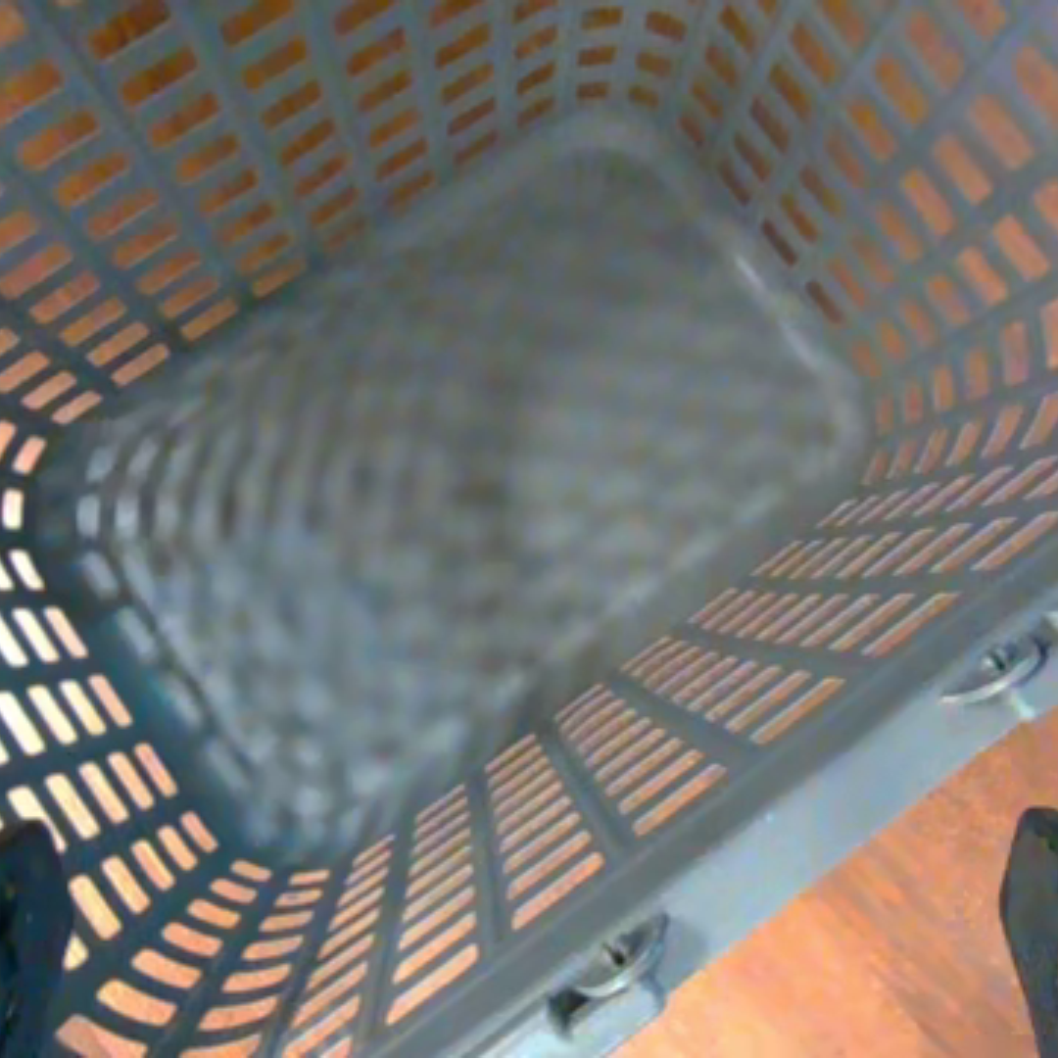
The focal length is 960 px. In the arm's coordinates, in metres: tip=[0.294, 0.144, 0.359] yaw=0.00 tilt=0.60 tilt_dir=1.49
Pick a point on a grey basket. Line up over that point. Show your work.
Grey basket: pixel (739, 357)
Going straight down, the gripper lands at: (501, 712)
Gap right in the image ≈ 0.113 m
Gap up in the image ≈ 0.170 m
Image right, in the arm's axes = (cos(yaw), sin(yaw)) = (cos(0.00), sin(0.00)) = (1.000, 0.000)
Image up, in the arm's axes = (-sin(yaw), cos(yaw)) = (0.000, 1.000)
Move = gap right × image right + gap up × image up = 0.113 × (1.000, 0.000) + 0.170 × (0.000, 1.000) = (0.113, 0.170) m
Target = tip + move = (0.294, 0.144) + (0.113, 0.170) = (0.407, 0.314) m
Length of the move = √(0.113² + 0.170²) = 0.204 m
Lined up to begin with (within 0.02 m)? 0.204 ≥ 0.02, so no
